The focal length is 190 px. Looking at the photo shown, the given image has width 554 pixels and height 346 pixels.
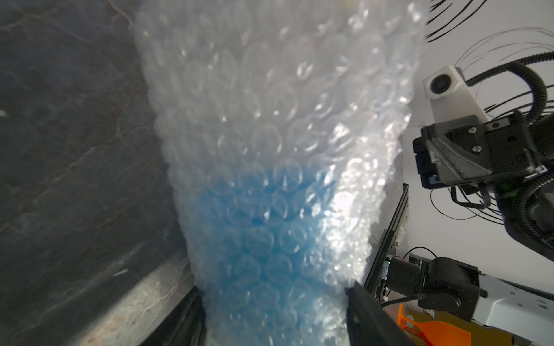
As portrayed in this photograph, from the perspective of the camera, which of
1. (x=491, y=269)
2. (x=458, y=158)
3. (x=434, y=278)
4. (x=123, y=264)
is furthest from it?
(x=491, y=269)

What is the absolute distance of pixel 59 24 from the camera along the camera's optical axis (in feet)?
0.233

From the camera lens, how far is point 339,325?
0.080 m

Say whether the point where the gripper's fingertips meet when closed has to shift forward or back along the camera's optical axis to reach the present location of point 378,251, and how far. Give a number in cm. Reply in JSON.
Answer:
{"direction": "forward", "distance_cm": 32.0}

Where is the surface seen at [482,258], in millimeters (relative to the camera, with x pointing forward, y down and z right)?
(612, 250, 660)

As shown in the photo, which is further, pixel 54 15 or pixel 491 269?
pixel 491 269

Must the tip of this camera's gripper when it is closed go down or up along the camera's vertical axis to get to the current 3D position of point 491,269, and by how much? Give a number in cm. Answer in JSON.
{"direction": "down", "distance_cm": 23.6}

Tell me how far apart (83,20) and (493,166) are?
1.119 ft

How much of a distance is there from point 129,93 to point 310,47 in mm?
85

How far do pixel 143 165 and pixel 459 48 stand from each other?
2.086 feet

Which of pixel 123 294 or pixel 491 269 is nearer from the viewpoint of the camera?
pixel 123 294

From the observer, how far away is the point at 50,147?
7.3 centimetres

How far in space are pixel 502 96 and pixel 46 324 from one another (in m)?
0.734

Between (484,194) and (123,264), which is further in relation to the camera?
(484,194)

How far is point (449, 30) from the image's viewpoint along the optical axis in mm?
424

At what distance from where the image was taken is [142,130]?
93mm

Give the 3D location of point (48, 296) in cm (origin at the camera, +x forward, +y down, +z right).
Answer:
(7.5, 4.5, -8.8)

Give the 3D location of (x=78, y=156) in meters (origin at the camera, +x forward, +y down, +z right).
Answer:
(0.078, -0.007, -0.080)

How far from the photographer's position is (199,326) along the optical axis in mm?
80

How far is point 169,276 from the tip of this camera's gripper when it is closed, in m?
0.060

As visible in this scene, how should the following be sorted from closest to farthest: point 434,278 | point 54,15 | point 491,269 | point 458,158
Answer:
point 54,15 < point 458,158 < point 434,278 < point 491,269

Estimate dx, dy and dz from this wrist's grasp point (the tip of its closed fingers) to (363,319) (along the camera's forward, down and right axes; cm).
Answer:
(-2.4, 0.0, 3.3)

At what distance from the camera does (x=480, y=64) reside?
0.429 metres

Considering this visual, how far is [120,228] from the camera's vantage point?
90mm

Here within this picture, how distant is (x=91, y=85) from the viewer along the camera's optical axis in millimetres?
79

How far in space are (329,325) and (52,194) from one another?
118 mm
